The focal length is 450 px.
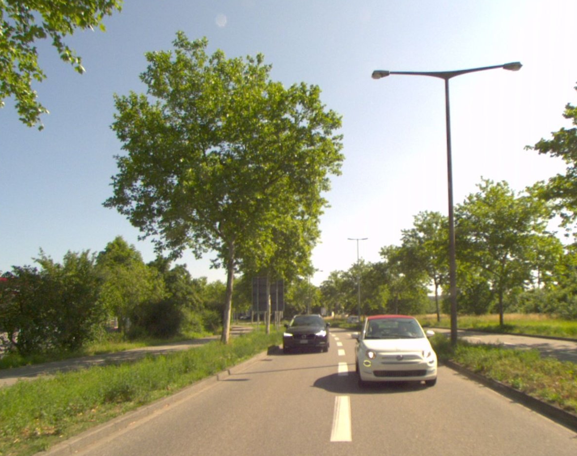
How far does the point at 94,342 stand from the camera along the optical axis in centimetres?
2297

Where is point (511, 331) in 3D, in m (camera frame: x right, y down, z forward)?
(14.48, 6.56, 27.06)

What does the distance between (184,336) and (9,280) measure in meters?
15.8

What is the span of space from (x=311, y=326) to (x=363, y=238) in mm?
30331

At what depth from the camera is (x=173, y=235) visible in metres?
19.1

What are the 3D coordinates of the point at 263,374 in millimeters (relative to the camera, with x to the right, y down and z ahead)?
(-681, 4129, 12254)

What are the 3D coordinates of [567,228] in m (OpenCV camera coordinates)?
(15.22, -0.01, 23.57)

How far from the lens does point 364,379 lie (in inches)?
391

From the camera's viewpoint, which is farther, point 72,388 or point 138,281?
point 138,281

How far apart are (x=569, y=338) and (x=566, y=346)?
2.75 m

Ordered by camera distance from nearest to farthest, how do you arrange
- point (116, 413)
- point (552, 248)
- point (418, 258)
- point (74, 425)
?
point (74, 425) → point (116, 413) → point (552, 248) → point (418, 258)

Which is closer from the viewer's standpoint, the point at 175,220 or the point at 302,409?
the point at 302,409

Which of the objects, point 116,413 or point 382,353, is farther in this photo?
point 382,353

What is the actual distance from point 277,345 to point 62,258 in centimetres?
1079

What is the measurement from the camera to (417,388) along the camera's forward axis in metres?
8.98

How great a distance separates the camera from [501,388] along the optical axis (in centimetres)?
778

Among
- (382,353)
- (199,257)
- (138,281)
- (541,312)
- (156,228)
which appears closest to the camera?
(382,353)

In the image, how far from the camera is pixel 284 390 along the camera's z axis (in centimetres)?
950

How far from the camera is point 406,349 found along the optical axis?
9.58 m

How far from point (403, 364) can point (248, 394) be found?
3.44 metres

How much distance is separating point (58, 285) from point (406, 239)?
3862 centimetres

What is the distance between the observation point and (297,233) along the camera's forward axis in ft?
100

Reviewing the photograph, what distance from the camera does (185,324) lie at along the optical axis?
3346 cm
